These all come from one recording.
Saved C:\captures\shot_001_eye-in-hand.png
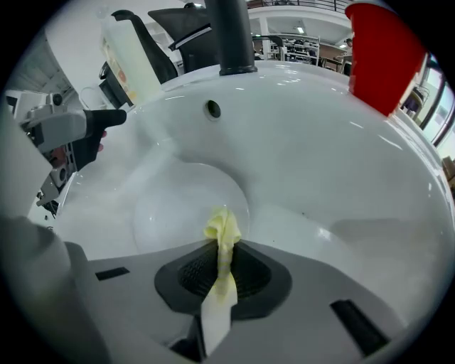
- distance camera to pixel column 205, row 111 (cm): 10
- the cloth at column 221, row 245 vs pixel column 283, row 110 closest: pixel column 283, row 110
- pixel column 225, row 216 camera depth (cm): 11
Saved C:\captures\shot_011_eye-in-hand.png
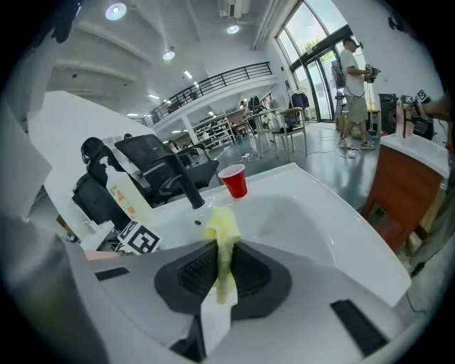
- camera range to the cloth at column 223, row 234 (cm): 9
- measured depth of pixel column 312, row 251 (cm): 13
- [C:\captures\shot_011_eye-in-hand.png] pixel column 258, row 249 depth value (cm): 7
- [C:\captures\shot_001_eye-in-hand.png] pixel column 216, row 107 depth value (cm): 9
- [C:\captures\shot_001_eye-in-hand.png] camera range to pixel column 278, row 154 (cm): 9
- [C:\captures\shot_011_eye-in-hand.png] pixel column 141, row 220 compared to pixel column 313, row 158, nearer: pixel column 141, row 220
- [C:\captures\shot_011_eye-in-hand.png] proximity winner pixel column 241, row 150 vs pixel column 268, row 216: pixel column 268, row 216
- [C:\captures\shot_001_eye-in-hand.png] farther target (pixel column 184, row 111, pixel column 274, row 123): pixel column 184, row 111
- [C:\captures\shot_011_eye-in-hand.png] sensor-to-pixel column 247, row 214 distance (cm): 28
